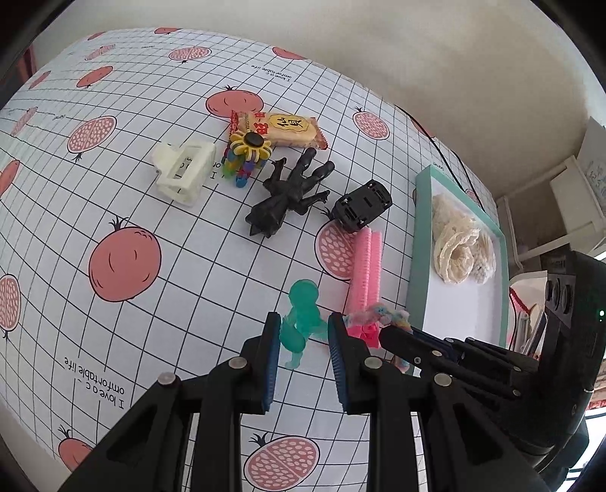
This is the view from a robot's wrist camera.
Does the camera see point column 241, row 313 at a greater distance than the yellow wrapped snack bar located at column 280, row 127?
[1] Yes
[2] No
[2] No
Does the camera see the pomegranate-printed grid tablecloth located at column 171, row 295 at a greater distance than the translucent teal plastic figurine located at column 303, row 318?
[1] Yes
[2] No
[1] Yes
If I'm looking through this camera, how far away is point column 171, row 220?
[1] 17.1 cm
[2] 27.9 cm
[1] 17.1 cm
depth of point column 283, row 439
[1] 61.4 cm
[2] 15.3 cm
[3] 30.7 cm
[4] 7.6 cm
[2] 15.3 cm
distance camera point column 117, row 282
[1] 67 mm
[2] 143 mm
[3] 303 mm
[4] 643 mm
[2] 143 mm
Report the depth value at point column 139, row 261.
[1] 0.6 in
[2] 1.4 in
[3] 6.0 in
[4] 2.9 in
[3] 6.0 in
